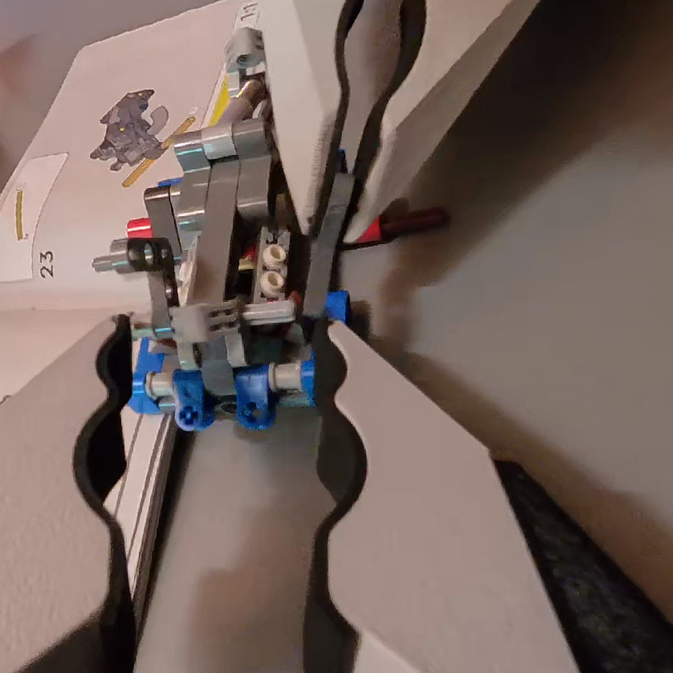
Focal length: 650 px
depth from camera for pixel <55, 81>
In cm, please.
That's 28.4 centimetres.
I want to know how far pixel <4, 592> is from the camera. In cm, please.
6.6 centimetres or so.
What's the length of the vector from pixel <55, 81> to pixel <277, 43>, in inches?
Just about 7.7 inches.
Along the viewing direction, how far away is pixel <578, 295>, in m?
The depth is 0.159 metres.
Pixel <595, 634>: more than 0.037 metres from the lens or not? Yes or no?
yes
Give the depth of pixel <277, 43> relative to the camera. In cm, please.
Looks like 13.6 centimetres.
